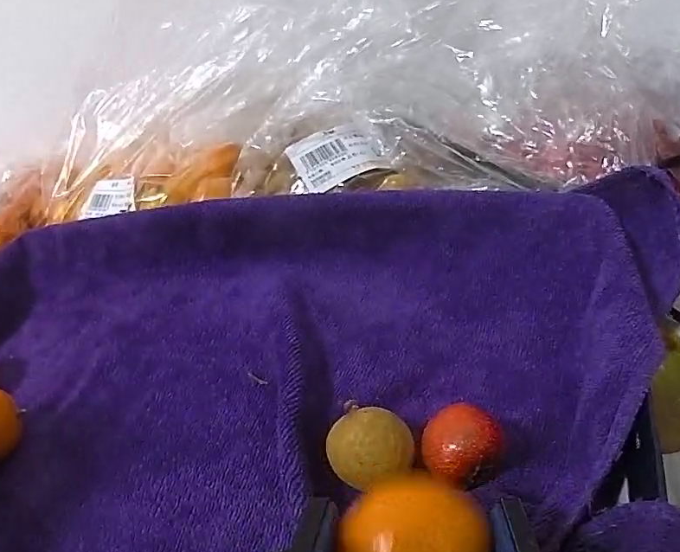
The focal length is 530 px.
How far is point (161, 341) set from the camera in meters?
0.226

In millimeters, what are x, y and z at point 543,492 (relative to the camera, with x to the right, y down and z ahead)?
(51, 54, 120)

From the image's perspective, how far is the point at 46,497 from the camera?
165 mm

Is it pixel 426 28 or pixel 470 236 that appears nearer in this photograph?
pixel 470 236

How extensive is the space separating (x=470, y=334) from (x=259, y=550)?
0.349ft

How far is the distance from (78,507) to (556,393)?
168 mm

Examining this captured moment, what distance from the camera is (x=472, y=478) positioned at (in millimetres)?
128

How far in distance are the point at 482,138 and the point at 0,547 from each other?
0.274 meters

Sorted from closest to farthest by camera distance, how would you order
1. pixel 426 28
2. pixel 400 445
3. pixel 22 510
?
pixel 400 445
pixel 22 510
pixel 426 28

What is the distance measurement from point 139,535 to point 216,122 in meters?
0.256

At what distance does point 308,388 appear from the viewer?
0.575 ft

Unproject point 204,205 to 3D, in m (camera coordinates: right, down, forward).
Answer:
(-0.066, -0.036, 0.255)

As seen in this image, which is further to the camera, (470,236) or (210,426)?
(470,236)

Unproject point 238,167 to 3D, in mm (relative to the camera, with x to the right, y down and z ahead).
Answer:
(-60, -65, 308)

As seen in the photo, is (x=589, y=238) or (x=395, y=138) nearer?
(x=589, y=238)

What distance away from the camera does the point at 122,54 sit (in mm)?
351

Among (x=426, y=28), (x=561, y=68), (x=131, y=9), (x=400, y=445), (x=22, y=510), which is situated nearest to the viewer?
(x=400, y=445)

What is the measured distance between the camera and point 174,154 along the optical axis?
1.058 feet

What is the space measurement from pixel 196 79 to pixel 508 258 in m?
0.251

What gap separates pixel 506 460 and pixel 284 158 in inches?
8.02

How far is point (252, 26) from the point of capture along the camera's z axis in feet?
1.075

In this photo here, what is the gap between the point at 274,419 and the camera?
0.172m

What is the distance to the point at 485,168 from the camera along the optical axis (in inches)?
9.49
